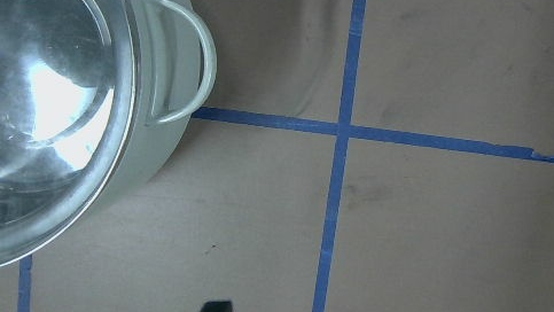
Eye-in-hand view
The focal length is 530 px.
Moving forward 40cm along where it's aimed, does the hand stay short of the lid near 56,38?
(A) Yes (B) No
B

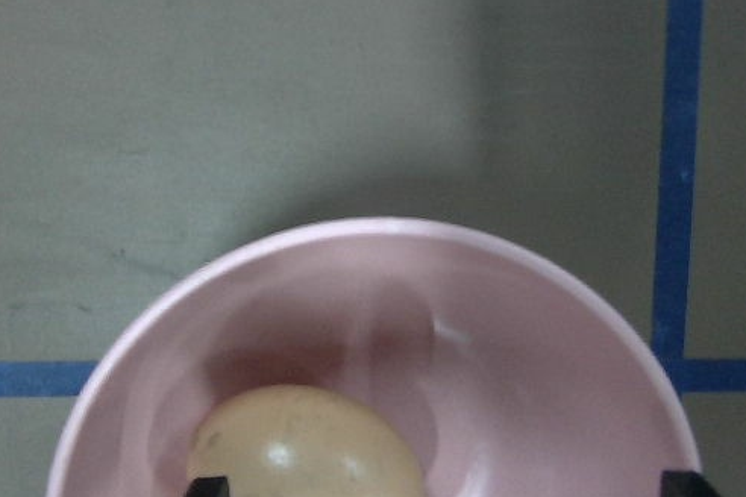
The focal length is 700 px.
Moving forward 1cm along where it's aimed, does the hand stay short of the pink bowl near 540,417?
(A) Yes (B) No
A

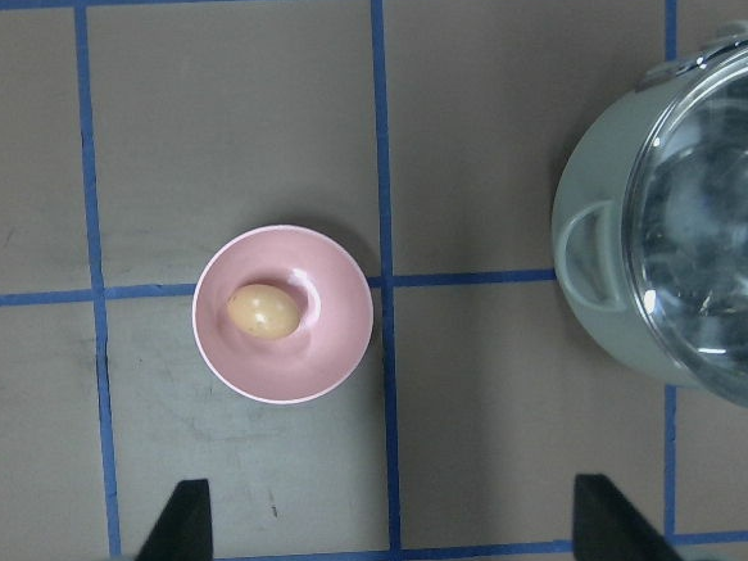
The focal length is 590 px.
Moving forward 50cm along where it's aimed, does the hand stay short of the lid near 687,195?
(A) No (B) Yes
A

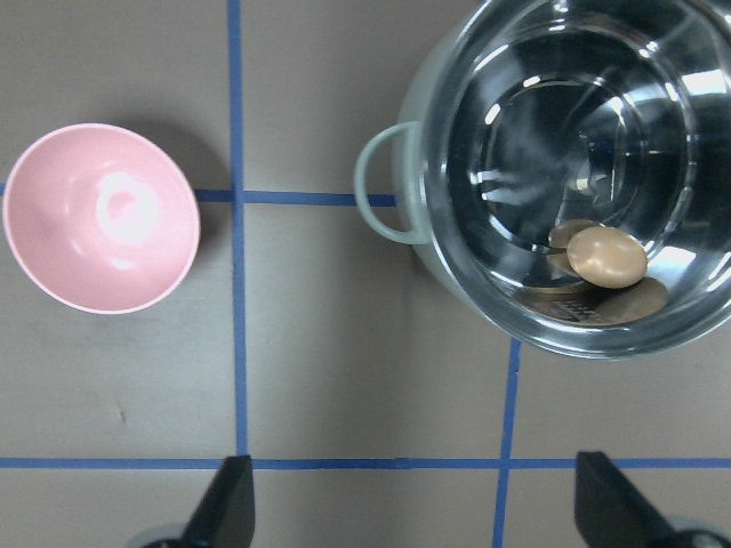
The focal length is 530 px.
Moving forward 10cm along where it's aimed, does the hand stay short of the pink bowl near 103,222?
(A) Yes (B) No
A

